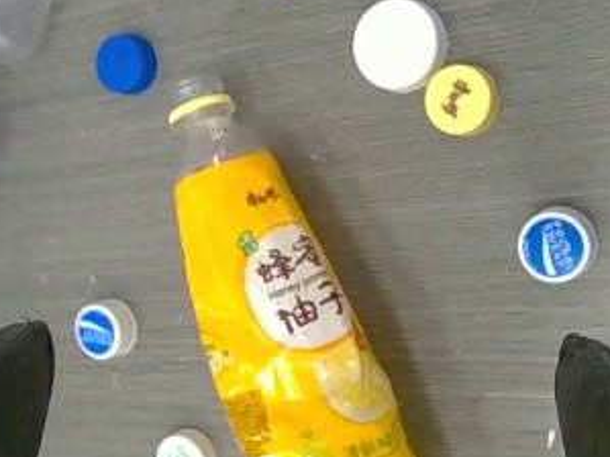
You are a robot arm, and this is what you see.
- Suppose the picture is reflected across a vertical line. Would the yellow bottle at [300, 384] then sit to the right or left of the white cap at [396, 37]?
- right
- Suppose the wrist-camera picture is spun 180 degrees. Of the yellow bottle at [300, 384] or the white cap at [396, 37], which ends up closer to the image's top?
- the yellow bottle
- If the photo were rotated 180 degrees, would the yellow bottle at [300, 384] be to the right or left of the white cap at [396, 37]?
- right
